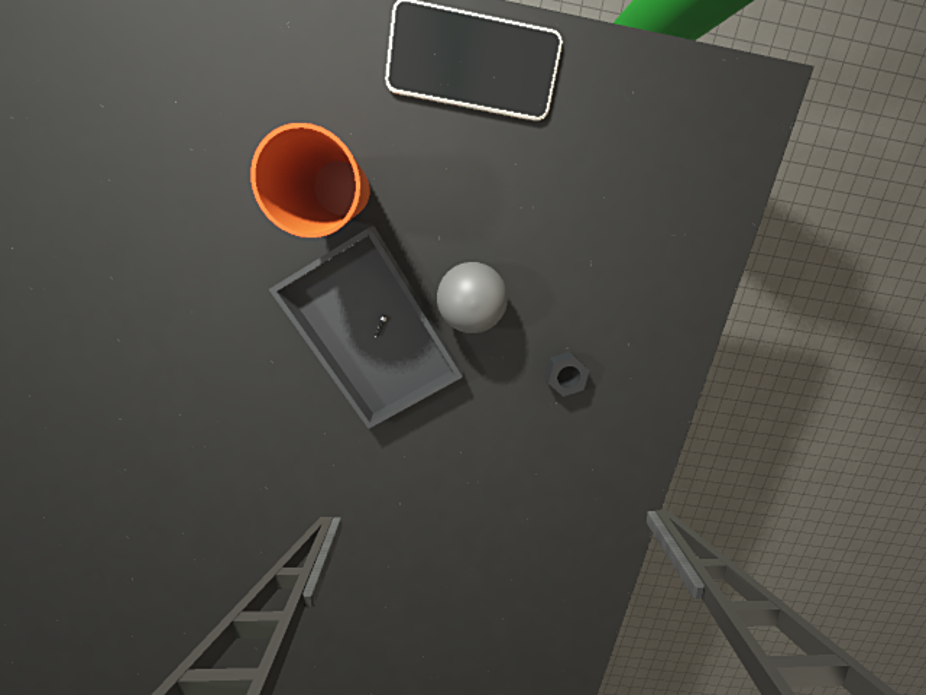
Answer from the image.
Operator: Are your fingers closer to the phone or the ball? Answer in a sentence.
Robot: Given the phone and the ball, the closer one to the gripper is the ball.
Operator: Is the tray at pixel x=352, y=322 less than 6 inches from the gripper's fingertips?
Robot: Nope
Operator: Robot hand: nearer to the nut or to the spot at pixel x=371, y=494? Answer in a sentence.
Robot: Weighing the nut against the spot at pixel x=371, y=494, the one closer to the hand is the nut.
Operator: In the image from the wrist camera, what shift lines the gripper up on the cup? Answer in a sentence.
Robot: To point right at the cup, I need to shift 5.7 inches to the left and 4.5 inches up.
